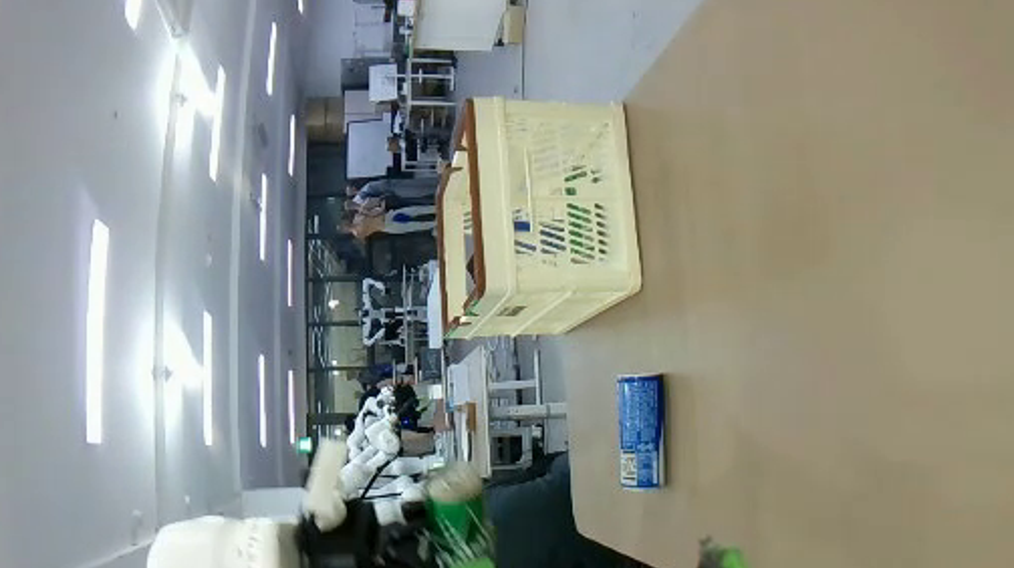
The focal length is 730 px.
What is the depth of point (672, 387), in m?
0.808
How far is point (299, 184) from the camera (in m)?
5.078
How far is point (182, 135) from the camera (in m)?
3.891
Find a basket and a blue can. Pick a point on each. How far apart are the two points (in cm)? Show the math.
Basket: at (539, 244), depth ~ 84.8 cm
Blue can: at (642, 393), depth ~ 81.1 cm
Gap in the image plane ~ 20.9 cm
Depth gap = 84.8 - 81.1 = 3.7 cm
Total distance = sqrt(gap in the image plane**2 + depth gap**2) = sqrt(20.9**2 + 3.7**2) = 21.2 cm
